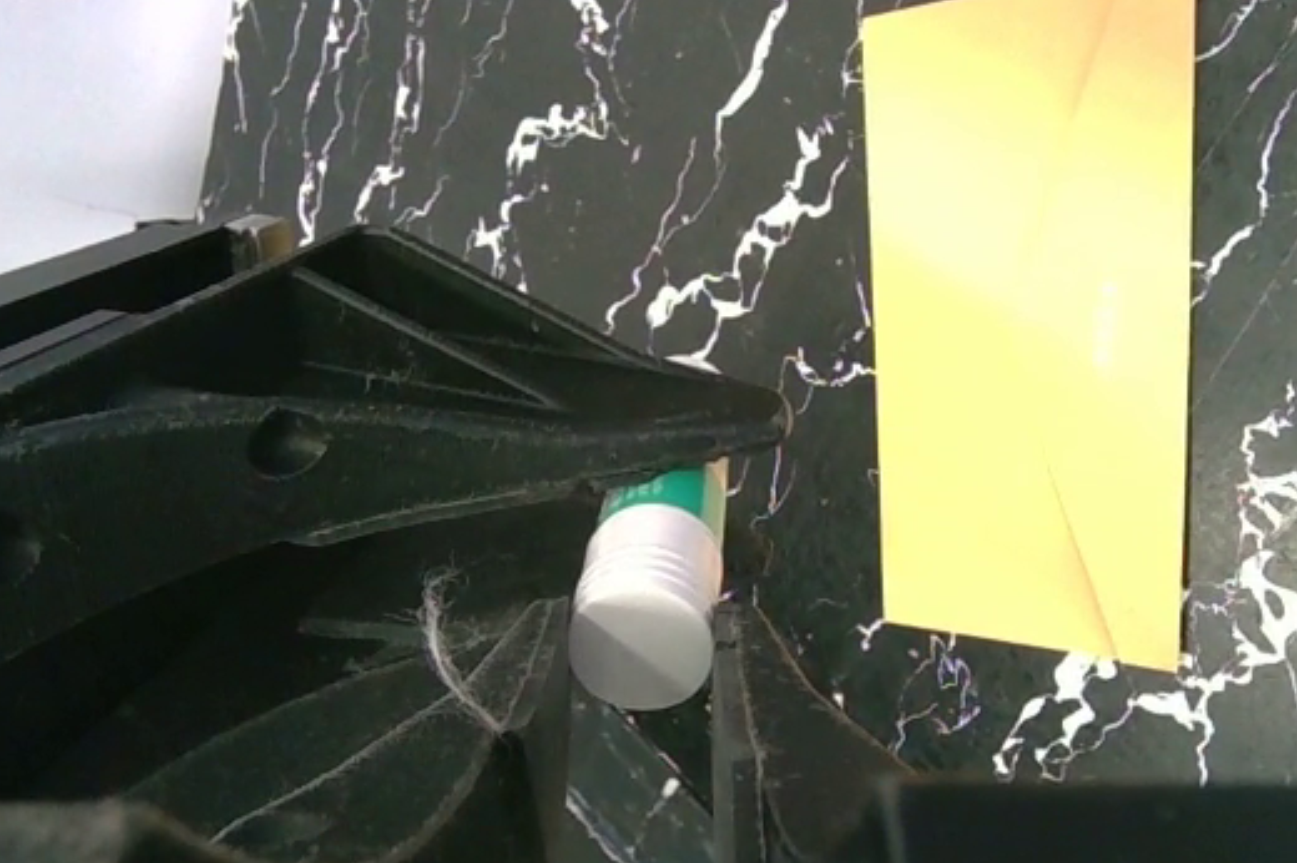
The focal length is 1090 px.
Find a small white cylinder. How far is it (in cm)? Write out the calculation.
Pixel: (649, 572)
Edge pixels: (582, 574), (718, 591)
Size in the image = √((718 − 582)² + (591 − 574)²) = 137 px
True size ≈ 1.8 cm
Distance = focal length × true size / size in the image = 1090 × 1.8 / 137 = 14.3 cm
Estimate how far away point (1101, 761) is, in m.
0.379
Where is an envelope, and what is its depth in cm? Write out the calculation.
Pixel: (1026, 81)
Edge pixels: (873, 303), (1188, 309)
Size in the image = √((1188 − 873)² + (309 − 303)²) = 315 px
True size ≈ 10.7 cm
Distance = focal length × true size / size in the image = 1090 × 10.7 / 315 = 37.0 cm
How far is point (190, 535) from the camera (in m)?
0.126
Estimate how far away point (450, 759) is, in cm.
8.9
